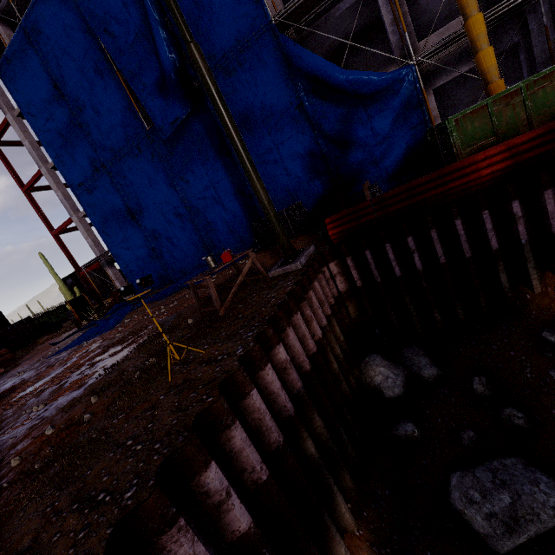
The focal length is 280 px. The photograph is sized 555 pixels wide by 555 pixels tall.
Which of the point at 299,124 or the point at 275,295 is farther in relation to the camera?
the point at 299,124

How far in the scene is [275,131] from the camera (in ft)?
40.7

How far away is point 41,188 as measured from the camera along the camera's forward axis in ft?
79.6

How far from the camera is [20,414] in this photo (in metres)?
6.24

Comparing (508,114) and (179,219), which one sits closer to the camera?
(508,114)

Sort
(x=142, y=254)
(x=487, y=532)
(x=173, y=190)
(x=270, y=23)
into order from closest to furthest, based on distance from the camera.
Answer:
(x=487, y=532)
(x=270, y=23)
(x=173, y=190)
(x=142, y=254)

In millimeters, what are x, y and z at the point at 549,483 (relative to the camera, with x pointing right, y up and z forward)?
(4099, -3105, 4184)

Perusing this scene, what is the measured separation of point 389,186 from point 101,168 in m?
16.4

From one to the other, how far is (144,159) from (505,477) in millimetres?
18356

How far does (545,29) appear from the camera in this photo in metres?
9.51

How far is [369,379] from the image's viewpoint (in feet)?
22.2

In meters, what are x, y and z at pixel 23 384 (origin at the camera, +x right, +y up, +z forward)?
(-8.54, -3.61, 9.34)

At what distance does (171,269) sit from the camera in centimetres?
1798

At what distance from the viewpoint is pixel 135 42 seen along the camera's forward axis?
12781mm

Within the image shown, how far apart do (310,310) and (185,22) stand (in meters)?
7.20

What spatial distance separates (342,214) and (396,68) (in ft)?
23.7

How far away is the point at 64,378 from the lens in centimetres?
737

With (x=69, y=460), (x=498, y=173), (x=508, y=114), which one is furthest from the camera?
(x=508, y=114)

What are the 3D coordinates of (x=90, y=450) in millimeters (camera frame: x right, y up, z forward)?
(-2256, -2088, 3350)

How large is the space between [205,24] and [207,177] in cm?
613

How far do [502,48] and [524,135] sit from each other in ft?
27.2

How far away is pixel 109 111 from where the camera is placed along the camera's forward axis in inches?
591
